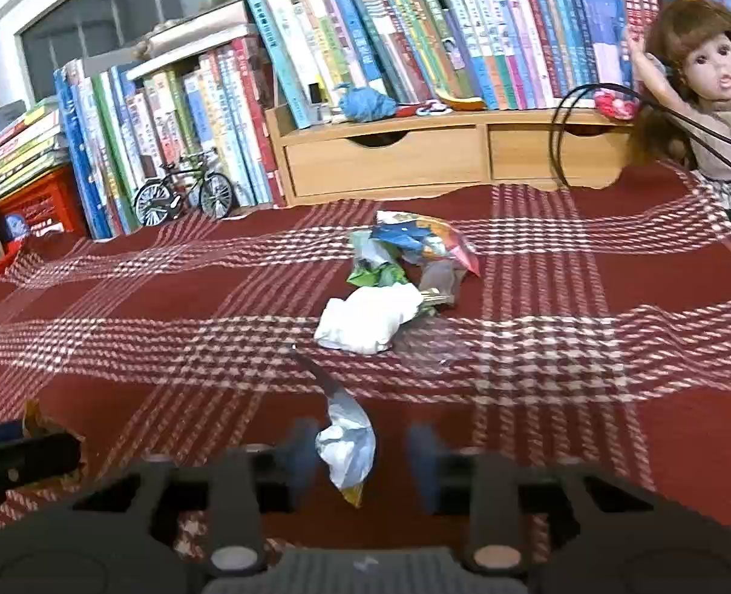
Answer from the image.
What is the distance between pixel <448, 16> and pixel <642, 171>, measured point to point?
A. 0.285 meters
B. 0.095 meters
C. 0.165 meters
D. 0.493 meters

A

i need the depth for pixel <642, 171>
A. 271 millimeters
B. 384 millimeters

B

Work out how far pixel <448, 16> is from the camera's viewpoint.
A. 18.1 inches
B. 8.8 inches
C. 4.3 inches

A

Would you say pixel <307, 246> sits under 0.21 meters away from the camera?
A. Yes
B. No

B

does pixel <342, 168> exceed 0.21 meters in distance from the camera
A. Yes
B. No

A

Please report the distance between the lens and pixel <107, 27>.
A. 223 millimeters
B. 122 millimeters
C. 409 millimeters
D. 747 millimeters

D

